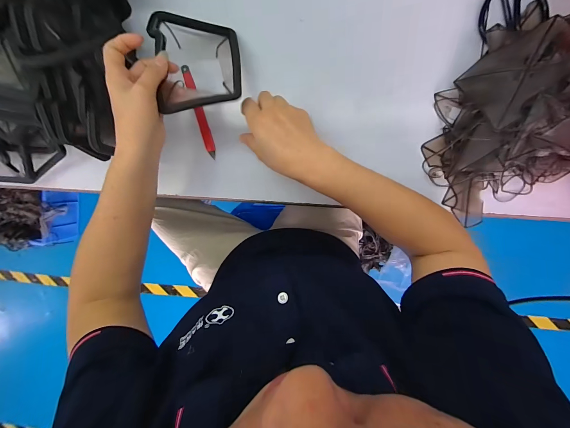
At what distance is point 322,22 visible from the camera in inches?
13.83

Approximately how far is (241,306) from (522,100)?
40.5 cm

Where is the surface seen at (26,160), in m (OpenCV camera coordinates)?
(-0.401, -0.083, 0.399)

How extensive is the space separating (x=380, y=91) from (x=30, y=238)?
1.62 metres

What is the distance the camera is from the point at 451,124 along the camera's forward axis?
0.34m

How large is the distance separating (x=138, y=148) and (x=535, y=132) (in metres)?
0.47

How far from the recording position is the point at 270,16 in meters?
0.36

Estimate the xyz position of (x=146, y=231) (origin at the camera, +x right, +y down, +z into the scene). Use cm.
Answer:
(-18.1, 2.3, 33.6)

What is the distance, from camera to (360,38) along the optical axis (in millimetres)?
349

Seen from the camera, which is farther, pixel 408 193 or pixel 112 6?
pixel 112 6

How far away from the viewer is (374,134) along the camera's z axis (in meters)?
0.37

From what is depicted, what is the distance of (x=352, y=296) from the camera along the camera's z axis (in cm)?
24.9

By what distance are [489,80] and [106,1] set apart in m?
0.50

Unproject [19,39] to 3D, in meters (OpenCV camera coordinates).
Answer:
(-0.279, -0.183, 0.270)

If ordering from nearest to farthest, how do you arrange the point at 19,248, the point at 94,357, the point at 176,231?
the point at 94,357 < the point at 176,231 < the point at 19,248

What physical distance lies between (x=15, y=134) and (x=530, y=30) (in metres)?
0.71

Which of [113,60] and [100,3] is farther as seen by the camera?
[100,3]

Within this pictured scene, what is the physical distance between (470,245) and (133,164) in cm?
39.8

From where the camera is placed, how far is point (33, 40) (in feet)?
0.88

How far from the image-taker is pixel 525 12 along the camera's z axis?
0.33 meters

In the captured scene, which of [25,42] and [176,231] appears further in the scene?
[176,231]

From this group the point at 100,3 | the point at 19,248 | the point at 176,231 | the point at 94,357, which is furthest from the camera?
the point at 19,248

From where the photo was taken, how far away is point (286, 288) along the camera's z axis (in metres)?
0.28
